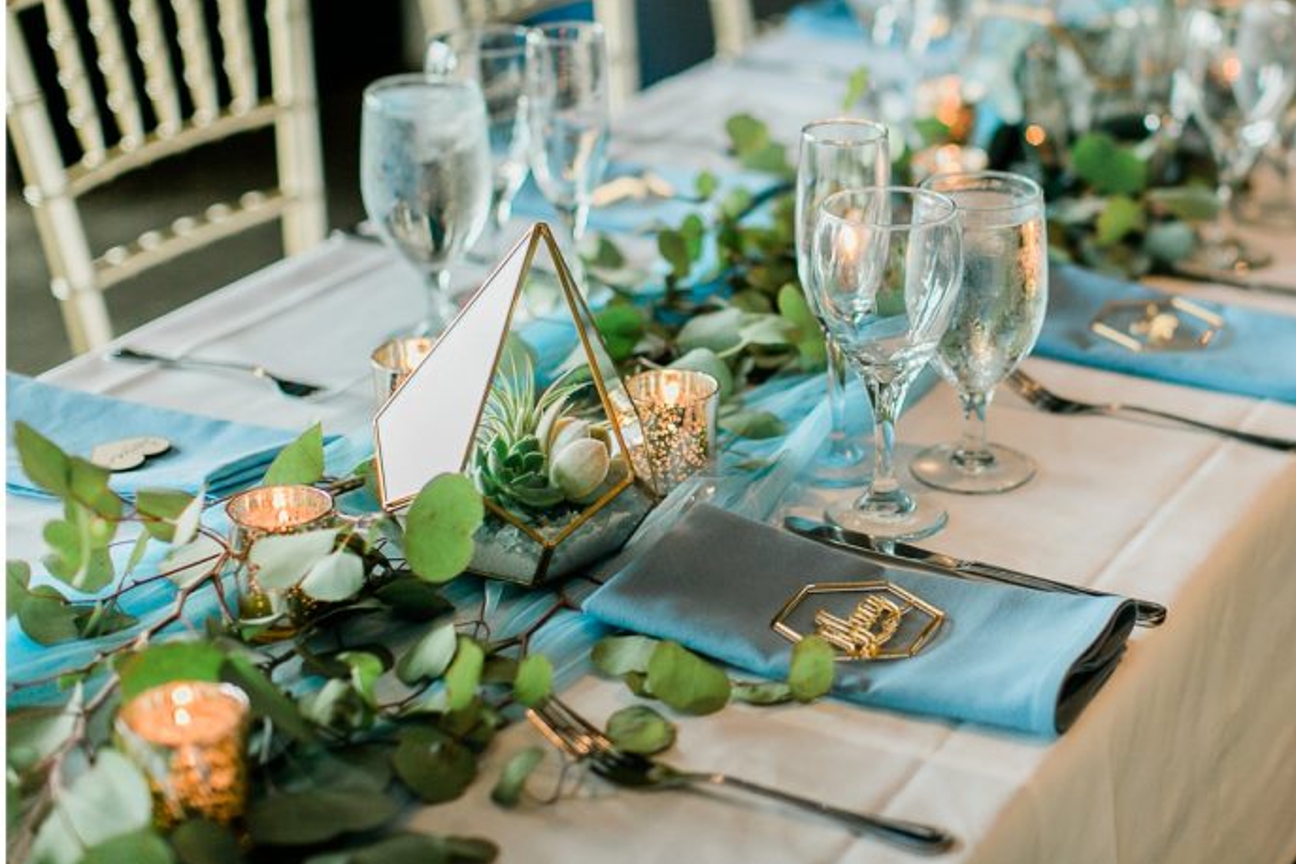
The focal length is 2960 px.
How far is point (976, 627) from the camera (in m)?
1.399
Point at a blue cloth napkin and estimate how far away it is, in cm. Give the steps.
Position in the image: (944, 678)
Edge pixels: (619, 572), (1110, 674)
Size in pixels = √((1110 - 619)² + (674 - 572)²) = 501 px
Real size ≈ 23.6 cm
Depth = focal length × real size / size in pixels = 2960 × 23.6 / 501 = 139.4 cm
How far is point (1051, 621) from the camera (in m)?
1.395
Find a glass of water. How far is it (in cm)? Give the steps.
Position in the image: (887, 321)
Edge pixels: (887, 189), (887, 536)
Size in pixels = 536 - 189 = 347 px
Real size ≈ 17.0 cm
Depth = focal length × real size / size in pixels = 2960 × 17.0 / 347 = 145.0 cm
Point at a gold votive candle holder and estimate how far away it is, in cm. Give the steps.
Position in the image: (189, 749)
Edge pixels: (163, 685), (221, 823)
Size in pixels = √((221 - 163)² + (823 - 685)²) = 150 px
Real size ≈ 6.1 cm
Depth = focal length × real size / size in pixels = 2960 × 6.1 / 150 = 120.4 cm
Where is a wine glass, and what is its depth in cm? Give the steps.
Position in the image: (812, 189)
Edge pixels: (834, 117), (834, 480)
Size in pixels = 480 - 117 = 363 px
Real size ≈ 19.3 cm
Depth = focal length × real size / size in pixels = 2960 × 19.3 / 363 = 157.4 cm
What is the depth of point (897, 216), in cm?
146.5
